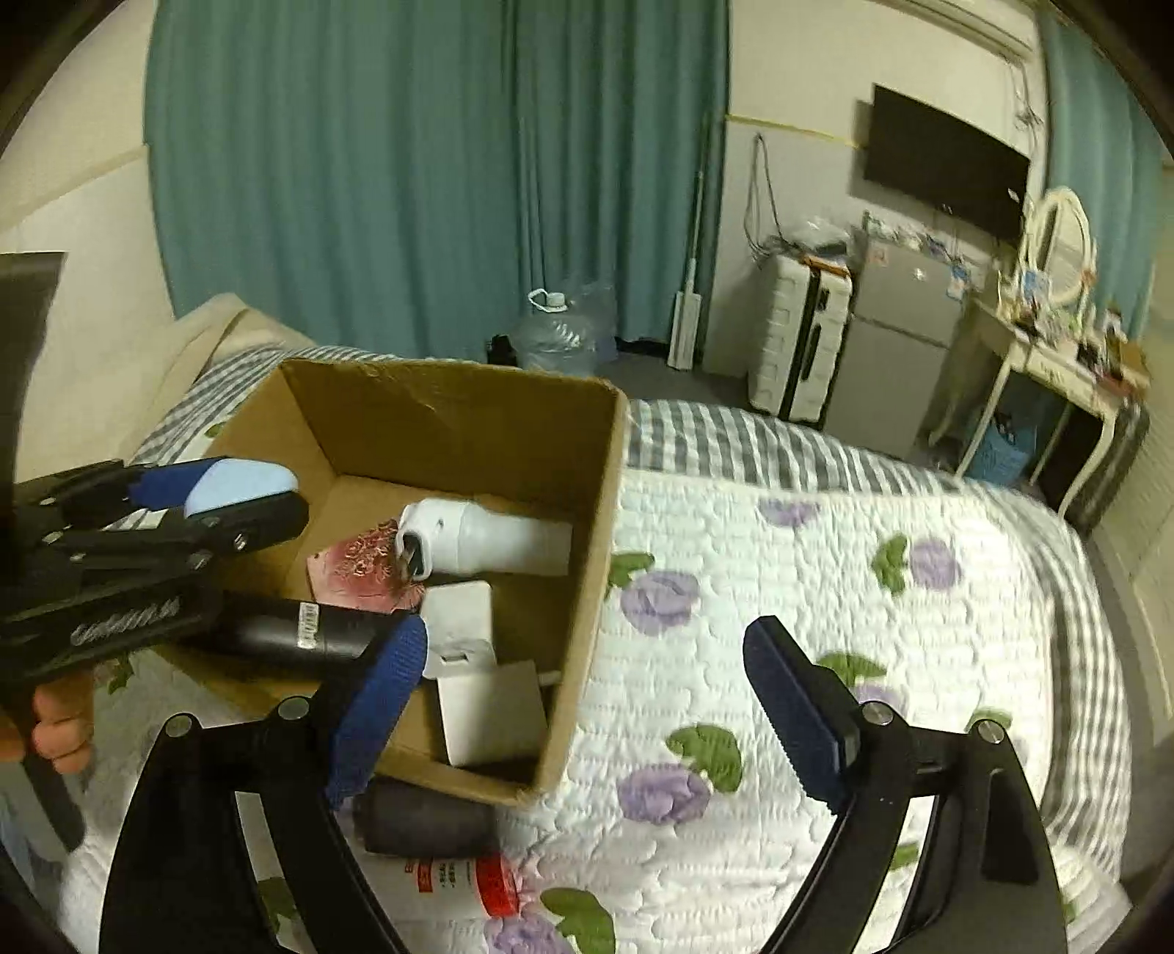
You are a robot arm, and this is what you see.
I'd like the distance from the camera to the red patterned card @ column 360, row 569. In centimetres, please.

Approximately 25.0 centimetres

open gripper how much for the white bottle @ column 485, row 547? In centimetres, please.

Approximately 3.8 centimetres

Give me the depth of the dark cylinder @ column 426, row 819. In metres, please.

Approximately 0.159 metres

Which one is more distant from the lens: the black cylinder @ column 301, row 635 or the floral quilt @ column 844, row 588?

The floral quilt

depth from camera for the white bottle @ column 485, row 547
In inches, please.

Approximately 9.4 inches

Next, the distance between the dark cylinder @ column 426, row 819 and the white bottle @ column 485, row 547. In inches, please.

Approximately 5.7 inches

